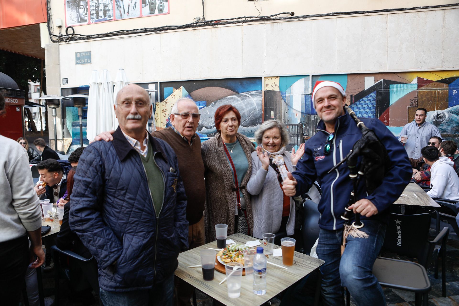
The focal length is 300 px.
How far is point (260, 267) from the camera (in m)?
1.773
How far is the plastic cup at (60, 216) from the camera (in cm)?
334.4
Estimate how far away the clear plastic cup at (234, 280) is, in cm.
173.6
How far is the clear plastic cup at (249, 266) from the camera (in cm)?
195.5
